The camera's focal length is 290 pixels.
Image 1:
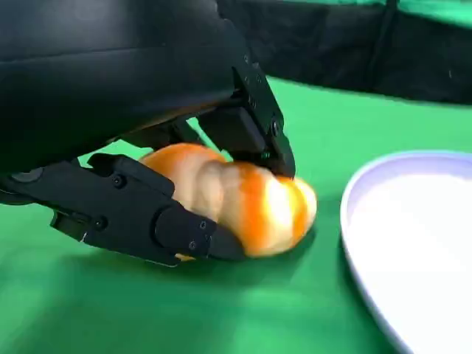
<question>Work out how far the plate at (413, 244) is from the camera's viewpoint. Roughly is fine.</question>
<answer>0.16 m.</answer>
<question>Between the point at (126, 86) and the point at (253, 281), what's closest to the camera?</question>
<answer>The point at (126, 86).</answer>
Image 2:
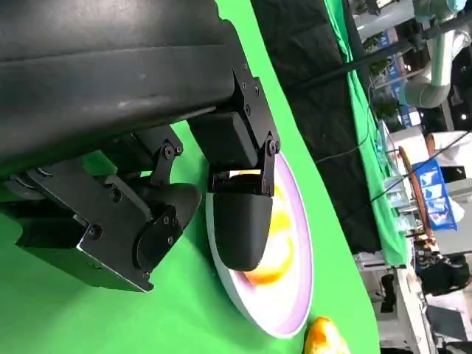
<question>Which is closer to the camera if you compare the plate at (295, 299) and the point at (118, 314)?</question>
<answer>The point at (118, 314).</answer>
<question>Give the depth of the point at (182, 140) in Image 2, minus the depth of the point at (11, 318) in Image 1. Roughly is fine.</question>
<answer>0.11 m.</answer>
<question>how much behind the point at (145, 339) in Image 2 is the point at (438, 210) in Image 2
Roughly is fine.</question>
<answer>0.77 m.</answer>
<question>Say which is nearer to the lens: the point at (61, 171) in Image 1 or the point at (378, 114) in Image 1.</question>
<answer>The point at (61, 171) in Image 1.</answer>
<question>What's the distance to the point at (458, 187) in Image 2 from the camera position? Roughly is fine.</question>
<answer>1.45 m.</answer>
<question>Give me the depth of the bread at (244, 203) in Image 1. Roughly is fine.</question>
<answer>0.13 m.</answer>
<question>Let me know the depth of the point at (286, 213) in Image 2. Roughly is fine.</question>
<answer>0.25 m.</answer>
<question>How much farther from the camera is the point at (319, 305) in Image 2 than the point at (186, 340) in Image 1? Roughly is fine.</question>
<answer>0.27 m.</answer>
